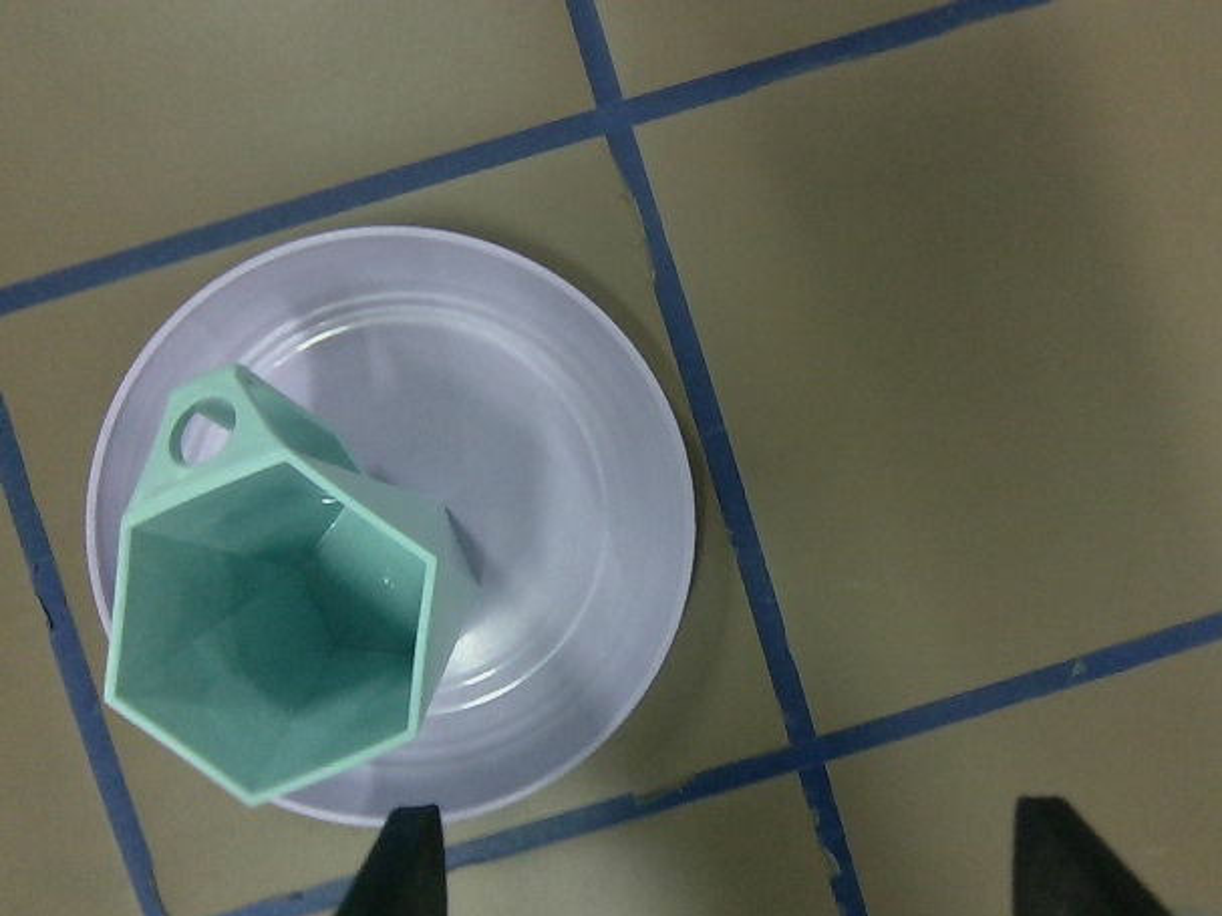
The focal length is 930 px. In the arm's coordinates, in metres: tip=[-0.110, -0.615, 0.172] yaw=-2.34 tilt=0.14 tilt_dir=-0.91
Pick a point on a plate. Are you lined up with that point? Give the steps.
Plate: at (476, 383)
Spot straight below the gripper: (680, 661)
Offset right in the image ≈ -0.071 m
Offset up in the image ≈ 0.100 m
Image right, in the arm's axes = (cos(yaw), sin(yaw)) = (cos(-2.34), sin(-2.34)) = (-0.696, -0.718)
Image up, in the arm's axes = (-sin(yaw), cos(yaw)) = (0.718, -0.696)
Move = offset right × image right + offset up × image up = -0.071 × (-0.696, -0.718) + 0.100 × (0.718, -0.696) = (0.121, -0.019) m
New position = tip + move = (-0.110, -0.615) + (0.121, -0.019) = (0.011, -0.634) m
Length of the move = √(0.121² + (-0.019)²) = 0.122 m
Lined up (within 0.02 m)? 0.122 ≥ 0.02, so no
